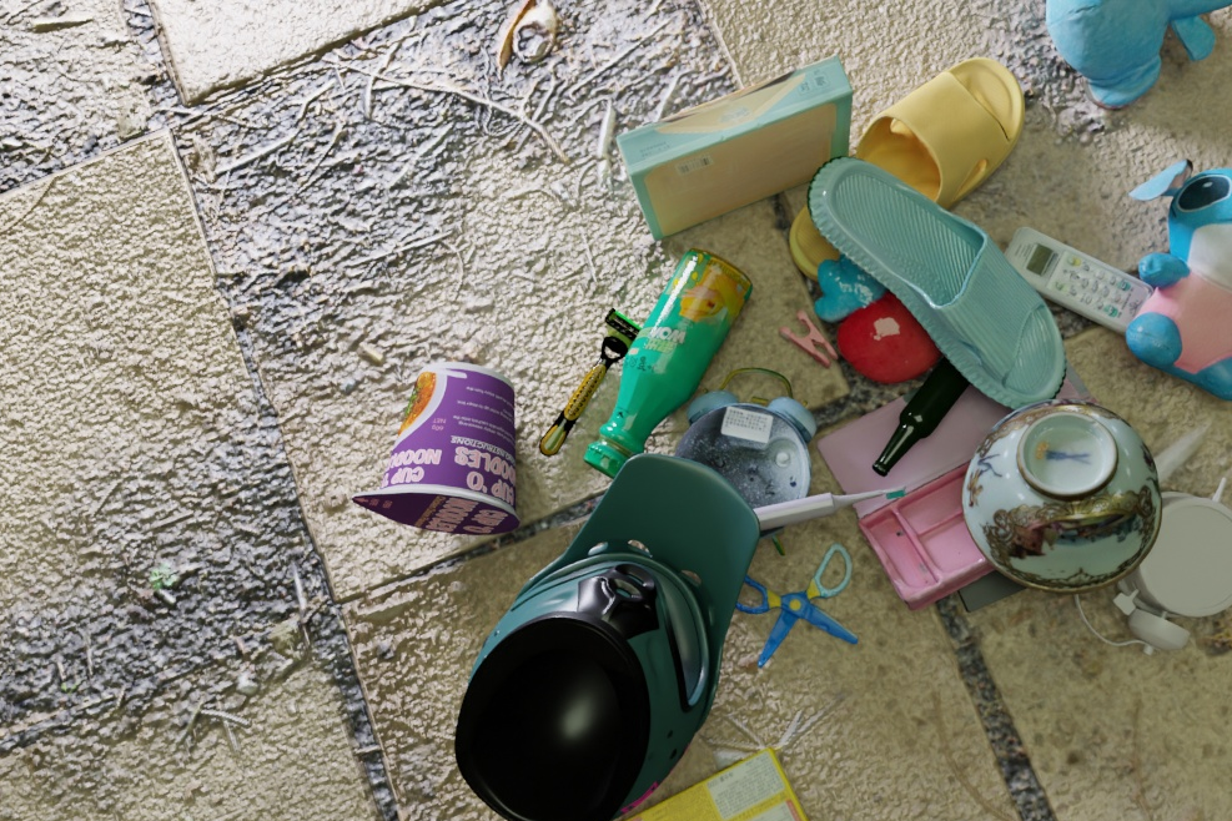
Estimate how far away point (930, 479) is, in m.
0.960
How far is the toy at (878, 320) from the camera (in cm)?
98.9
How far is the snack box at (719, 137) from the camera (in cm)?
98.3
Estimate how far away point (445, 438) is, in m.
0.909
